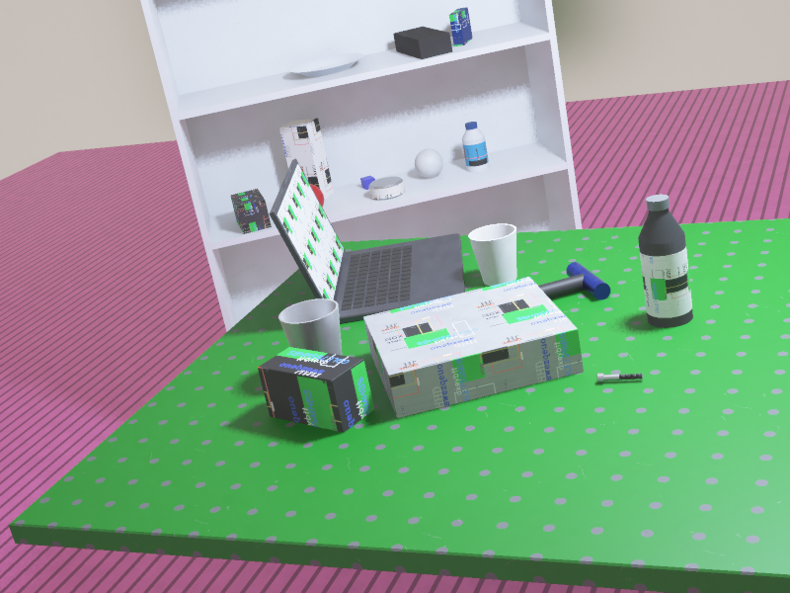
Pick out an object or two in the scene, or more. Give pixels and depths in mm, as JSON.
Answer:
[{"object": "laptop", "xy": [361, 269], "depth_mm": 1982}, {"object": "bottle", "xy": [665, 266], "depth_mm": 1530}]

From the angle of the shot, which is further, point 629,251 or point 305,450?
point 629,251

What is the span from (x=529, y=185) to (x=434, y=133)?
29.7 centimetres

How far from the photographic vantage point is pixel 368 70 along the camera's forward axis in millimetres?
2643

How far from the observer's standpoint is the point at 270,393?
4.974 ft

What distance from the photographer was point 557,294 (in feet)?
5.65

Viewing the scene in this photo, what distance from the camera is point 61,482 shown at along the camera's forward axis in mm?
1471

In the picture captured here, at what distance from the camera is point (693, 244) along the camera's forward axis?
183.4 centimetres

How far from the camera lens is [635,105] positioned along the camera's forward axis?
19.238 feet

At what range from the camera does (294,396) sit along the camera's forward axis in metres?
1.49

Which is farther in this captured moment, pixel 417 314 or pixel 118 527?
pixel 417 314

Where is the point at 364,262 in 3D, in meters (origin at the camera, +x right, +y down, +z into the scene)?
(-0.053, -0.060, 2.013)

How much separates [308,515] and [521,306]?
0.45 m

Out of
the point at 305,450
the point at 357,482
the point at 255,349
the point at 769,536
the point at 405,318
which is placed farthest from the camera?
the point at 255,349

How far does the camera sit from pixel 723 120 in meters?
5.29

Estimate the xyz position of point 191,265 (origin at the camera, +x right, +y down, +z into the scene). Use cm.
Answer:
(-84.5, -12.9, 474.2)

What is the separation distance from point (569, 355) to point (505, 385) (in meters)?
0.09

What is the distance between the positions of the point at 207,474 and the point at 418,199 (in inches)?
56.41
